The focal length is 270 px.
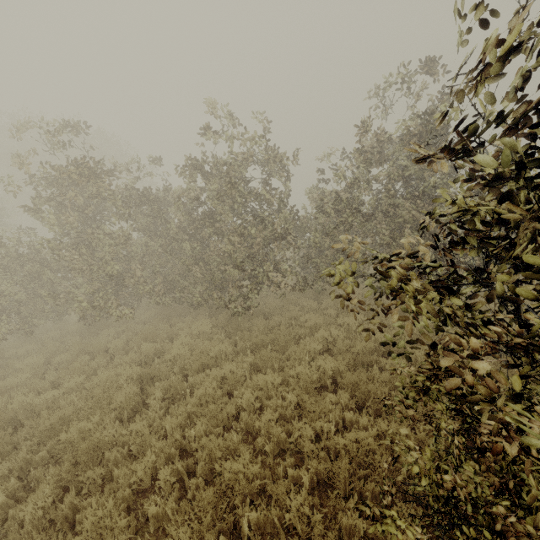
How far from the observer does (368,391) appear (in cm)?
531

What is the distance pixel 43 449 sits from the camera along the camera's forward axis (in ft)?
17.1

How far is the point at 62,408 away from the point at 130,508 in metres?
3.41

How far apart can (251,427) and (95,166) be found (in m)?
9.45

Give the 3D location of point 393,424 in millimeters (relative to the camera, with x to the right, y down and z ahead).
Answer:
(1883, 2359, 4113)

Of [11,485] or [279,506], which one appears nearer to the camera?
[279,506]

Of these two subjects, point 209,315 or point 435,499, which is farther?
point 209,315

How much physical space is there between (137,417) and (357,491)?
4333 millimetres

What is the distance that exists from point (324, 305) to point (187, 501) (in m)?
7.17

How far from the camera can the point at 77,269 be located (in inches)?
331

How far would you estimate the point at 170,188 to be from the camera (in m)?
10.7

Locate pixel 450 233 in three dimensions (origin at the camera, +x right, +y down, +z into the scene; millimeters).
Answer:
(1604, -325, 2393)

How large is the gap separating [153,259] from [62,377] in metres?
5.16

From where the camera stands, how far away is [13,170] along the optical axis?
77.4 ft

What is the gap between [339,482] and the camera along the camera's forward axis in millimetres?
3865

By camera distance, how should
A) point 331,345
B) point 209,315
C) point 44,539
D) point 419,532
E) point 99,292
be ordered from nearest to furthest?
point 419,532 < point 44,539 < point 331,345 < point 99,292 < point 209,315

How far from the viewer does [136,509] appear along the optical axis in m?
4.10

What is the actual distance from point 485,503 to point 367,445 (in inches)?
122

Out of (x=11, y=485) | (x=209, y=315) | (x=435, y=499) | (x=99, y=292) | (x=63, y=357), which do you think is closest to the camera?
(x=435, y=499)

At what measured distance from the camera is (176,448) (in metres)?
4.93

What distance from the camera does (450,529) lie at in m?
2.15

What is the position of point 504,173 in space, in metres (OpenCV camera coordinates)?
(0.94, -0.39, 1.09)

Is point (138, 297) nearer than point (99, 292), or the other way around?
point (99, 292)
